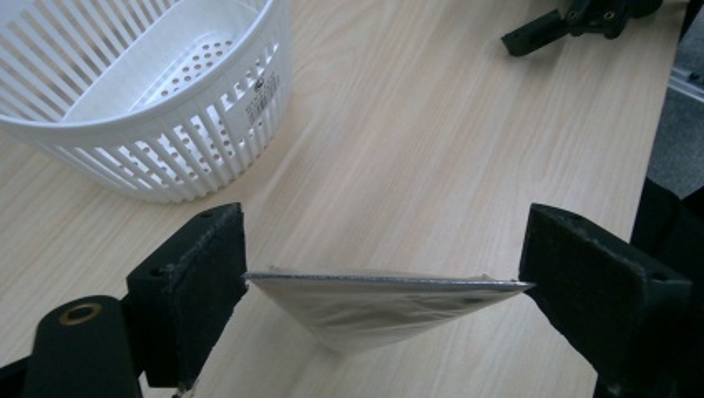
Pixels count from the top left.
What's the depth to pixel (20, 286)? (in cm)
20.2 cm
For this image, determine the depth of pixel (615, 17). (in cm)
23.4 cm
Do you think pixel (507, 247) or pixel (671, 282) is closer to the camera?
Pixel (671, 282)
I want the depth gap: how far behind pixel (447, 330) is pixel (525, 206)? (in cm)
3.2 cm
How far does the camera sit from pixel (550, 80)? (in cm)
28.1 cm
